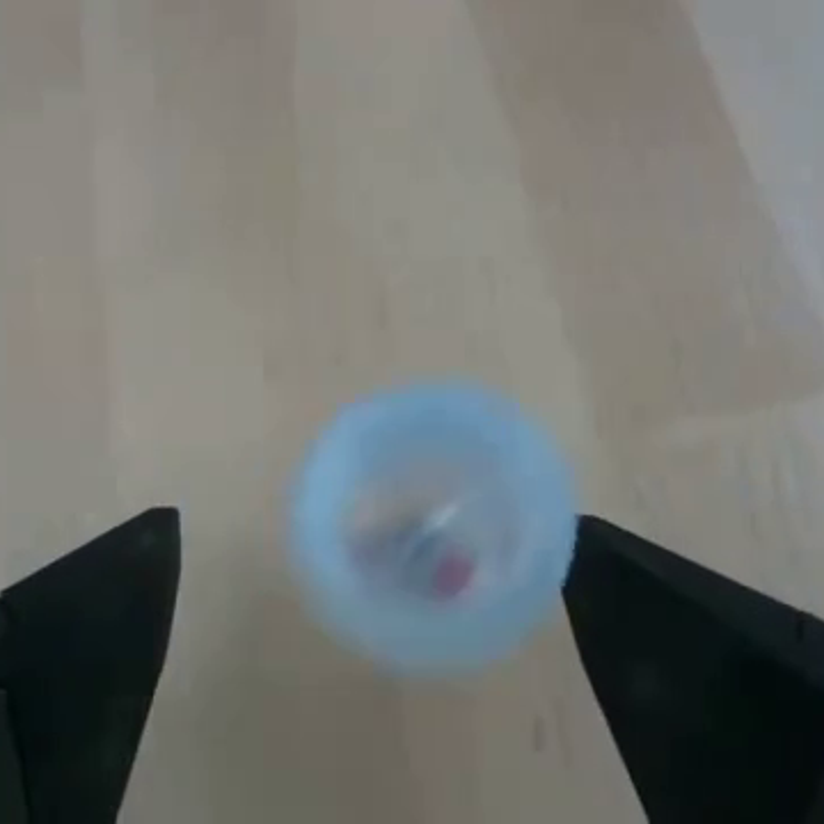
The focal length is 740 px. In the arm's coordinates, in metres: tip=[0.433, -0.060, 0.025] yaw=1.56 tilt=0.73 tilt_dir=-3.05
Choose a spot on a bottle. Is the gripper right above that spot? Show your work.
Bottle: pixel (433, 488)
Going straight down, the gripper lands at: (375, 579)
Gap right in the image ≈ 0.011 m
Gap up in the image ≈ 0.017 m
Image right, in the arm's axes = (cos(yaw), sin(yaw)) = (cos(1.56), sin(1.56)) = (0.011, 1.000)
Image up, in the arm's axes = (-sin(yaw), cos(yaw)) = (-1.000, 0.011)
Move = gap right × image right + gap up × image up = 0.011 × (0.011, 1.000) + 0.017 × (-1.000, 0.011) = (-0.017, 0.011) m
Target = tip + move = (0.433, -0.060) + (-0.017, 0.011) = (0.416, -0.049) m
Distance to move = √((-0.017)² + 0.011²) = 0.02025 m
Lined up (within 0.02 m)? 0.02025 ≥ 0.02, so no
